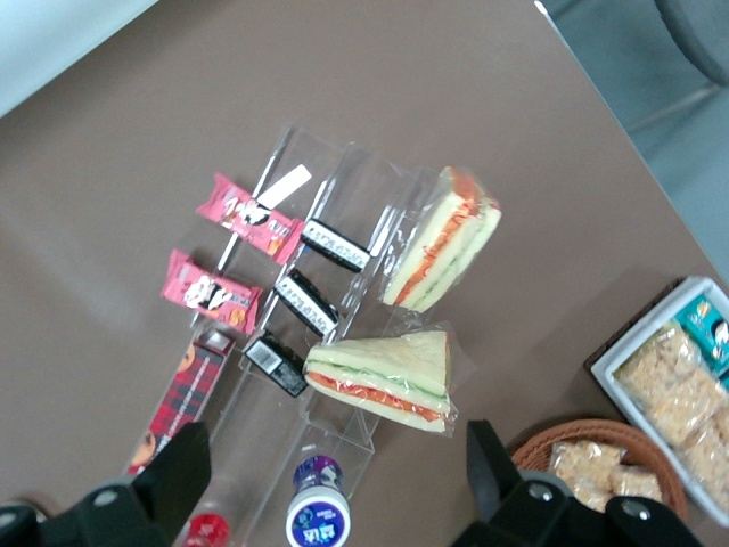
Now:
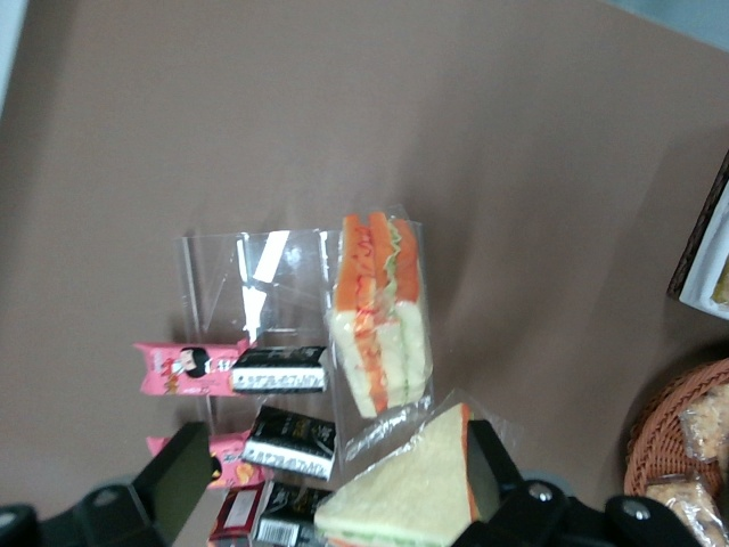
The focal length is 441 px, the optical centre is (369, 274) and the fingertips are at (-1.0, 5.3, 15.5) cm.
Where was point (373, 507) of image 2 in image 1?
[368, 353]
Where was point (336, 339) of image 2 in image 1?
[436, 215]
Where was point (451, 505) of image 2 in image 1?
[432, 367]
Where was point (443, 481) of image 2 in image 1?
[428, 357]
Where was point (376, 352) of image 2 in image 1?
[446, 242]
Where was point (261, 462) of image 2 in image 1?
[283, 299]
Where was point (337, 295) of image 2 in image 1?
[453, 189]
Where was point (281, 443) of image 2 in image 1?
[308, 292]
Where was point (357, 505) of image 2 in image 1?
[354, 349]
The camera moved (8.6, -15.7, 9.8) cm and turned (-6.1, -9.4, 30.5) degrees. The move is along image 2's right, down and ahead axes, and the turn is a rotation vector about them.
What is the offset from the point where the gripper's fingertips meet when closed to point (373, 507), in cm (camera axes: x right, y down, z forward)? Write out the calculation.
Same point in image 1: (368, 353)
Lens distortion: small
Without the rotation = (368, 353) rotated by (6.1, 9.4, -30.5) degrees = (466, 279)
Parallax in y = 279 - 507 = -228 px
Pixels from centre = 279 - 274 = 5 px
Depth = (focal length × move down - pixels from centre × move ahead) / parallax = (441 × (-15.7) - 5 × 9.8) / (-228) = (-6923.7 - 49) / (-228) = -6972.7 / (-228) = 30.6 cm
Right of the camera ≈ 0.3 cm
Down from the camera ≈ 16.4 cm
Offset = (right, down, depth) - fingertips = (0.3, 16.4, 30.6) - (-1.0, 5.3, 15.5) = (1.3, 11.1, 15.1) cm
Between the fingers? no
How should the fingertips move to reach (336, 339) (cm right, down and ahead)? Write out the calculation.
Same point in image 1: (436, 215)
Lens distortion: small
Without the rotation = (436, 215) rotated by (6.1, 9.4, -30.5) degrees = (457, 119)
Parallax in y = 119 - 339 = -220 px
Pixels from centre = 119 - 274 = -155 px
Depth = (focal length × move down - pixels from centre × move ahead) / parallax = (441 × (-15.7) - (-155) × 9.8) / (-220) = (-6923.7 - (-1519)) / (-220) = -5404.7 / (-220) = 24.6 cm
Right of the camera = (x - centre x) × depth / focal length = (336 - 369) × 24.6 / 441 = -1.8 cm
Down from the camera = (y - centre y) × depth / focal length = (339 - 274) × 24.6 / 441 = 3.6 cm
Offset = (right, down, depth) - fingertips = (-1.8, 3.6, 24.6) - (-1.0, 5.3, 15.5) = (-0.8, -1.7, 9.1) cm
Between the fingers? no
